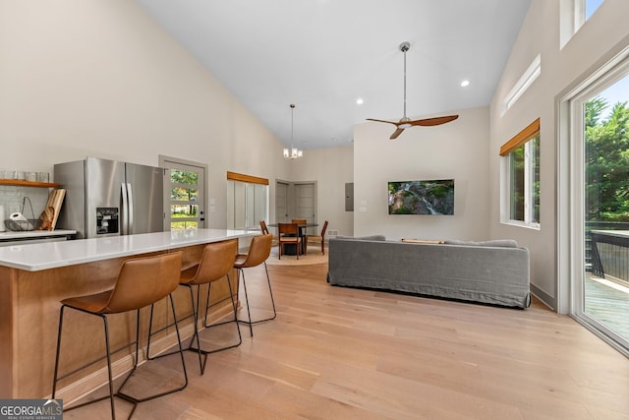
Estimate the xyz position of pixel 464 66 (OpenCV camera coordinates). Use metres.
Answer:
(2.60, -2.48, 4.75)

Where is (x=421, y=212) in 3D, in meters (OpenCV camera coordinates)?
(2.44, 0.07, 6.29)

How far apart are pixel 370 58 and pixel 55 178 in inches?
191

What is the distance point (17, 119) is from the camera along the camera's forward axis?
120 inches

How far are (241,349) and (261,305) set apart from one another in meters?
0.98

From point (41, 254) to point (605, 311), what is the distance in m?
4.13

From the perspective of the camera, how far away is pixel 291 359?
2.00 meters

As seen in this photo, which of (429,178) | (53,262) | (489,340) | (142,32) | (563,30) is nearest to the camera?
(53,262)

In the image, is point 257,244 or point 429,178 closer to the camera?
point 257,244

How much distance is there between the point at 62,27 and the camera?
3.38 m

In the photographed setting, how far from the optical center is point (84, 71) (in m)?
3.62

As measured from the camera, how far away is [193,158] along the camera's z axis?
5.30 meters

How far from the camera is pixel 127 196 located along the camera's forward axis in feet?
11.7

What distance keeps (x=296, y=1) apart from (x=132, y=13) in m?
2.55

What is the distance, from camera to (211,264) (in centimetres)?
193

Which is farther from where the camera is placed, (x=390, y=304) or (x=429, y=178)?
(x=429, y=178)

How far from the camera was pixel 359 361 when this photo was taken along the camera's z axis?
77.9 inches

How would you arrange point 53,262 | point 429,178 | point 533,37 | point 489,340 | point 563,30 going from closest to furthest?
point 53,262
point 489,340
point 563,30
point 533,37
point 429,178

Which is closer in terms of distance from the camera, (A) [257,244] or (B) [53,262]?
(B) [53,262]

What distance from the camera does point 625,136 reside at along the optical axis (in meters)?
2.12

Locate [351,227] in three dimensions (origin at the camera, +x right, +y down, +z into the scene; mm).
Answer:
(1130, 542, 8414)

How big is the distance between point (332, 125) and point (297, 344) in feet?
19.4

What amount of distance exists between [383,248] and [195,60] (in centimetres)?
493
